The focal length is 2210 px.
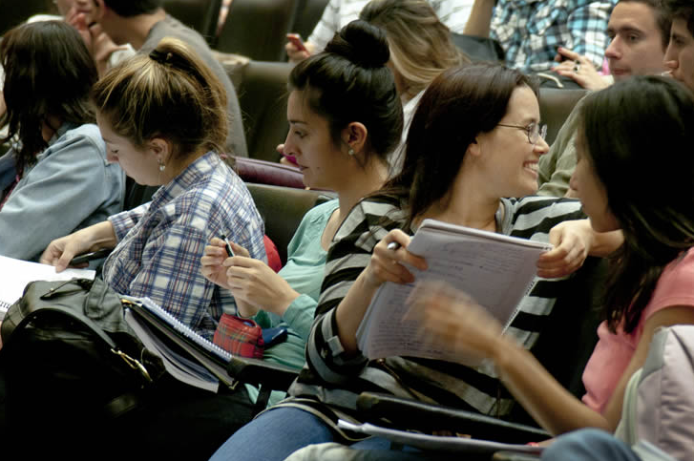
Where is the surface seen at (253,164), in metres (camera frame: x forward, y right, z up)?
(6.14, -0.26, 0.18)

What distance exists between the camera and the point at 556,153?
5.69 meters

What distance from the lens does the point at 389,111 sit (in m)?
4.90

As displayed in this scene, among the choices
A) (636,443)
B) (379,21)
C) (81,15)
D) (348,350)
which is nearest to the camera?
(636,443)

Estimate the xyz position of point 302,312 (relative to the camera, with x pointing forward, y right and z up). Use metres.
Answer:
(4.47, -0.09, -0.17)

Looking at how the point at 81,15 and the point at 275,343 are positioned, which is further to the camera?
the point at 81,15

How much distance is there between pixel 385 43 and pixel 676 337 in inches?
83.2

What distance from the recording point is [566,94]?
237 inches

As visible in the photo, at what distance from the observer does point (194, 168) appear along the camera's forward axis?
16.8ft

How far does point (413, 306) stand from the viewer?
11.8 feet

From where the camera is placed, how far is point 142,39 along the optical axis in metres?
8.49

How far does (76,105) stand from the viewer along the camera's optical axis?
6.42 m

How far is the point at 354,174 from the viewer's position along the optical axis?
484cm

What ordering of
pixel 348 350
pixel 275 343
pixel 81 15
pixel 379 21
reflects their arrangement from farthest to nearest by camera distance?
pixel 81 15 → pixel 379 21 → pixel 275 343 → pixel 348 350

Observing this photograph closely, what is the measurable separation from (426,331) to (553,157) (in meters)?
2.08

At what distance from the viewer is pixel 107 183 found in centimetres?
613

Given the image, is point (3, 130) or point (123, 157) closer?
point (123, 157)

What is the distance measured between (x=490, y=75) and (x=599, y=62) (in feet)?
10.7

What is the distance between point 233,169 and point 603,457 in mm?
3010

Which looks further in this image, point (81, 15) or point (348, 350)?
point (81, 15)

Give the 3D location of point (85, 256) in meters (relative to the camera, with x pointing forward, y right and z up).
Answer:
(5.60, -0.66, -0.07)

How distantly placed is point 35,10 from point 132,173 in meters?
7.19

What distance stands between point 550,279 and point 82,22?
16.5 ft
